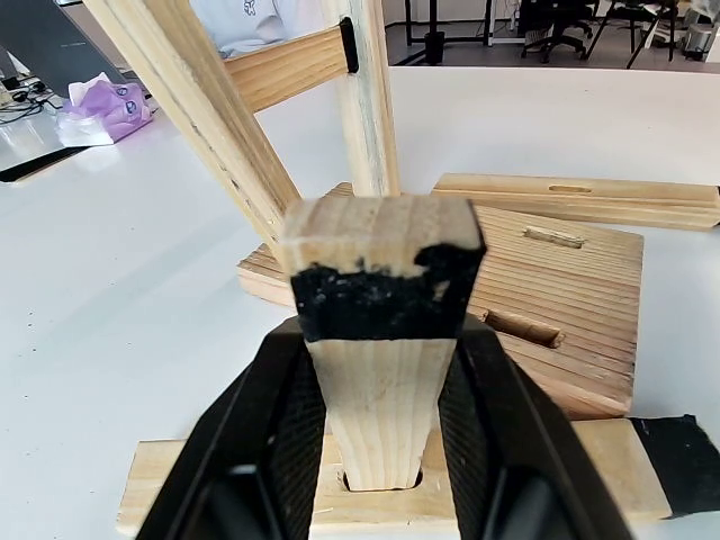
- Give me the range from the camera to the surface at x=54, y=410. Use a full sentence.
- The surface at x=54, y=410 has a depth from the camera of 19.1 cm.
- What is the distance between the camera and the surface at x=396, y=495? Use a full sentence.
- From the viewpoint of this photo, the surface at x=396, y=495 is 10.9 cm away.
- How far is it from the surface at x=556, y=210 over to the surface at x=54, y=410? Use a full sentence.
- The distance from the surface at x=556, y=210 to the surface at x=54, y=410 is 35.9 cm.
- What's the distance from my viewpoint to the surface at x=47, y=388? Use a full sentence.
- The camera depth at the surface at x=47, y=388 is 20.2 cm.
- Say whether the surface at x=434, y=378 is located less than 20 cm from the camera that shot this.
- Yes.
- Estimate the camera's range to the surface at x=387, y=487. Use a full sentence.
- The distance between the lens and the surface at x=387, y=487 is 10.7 cm.
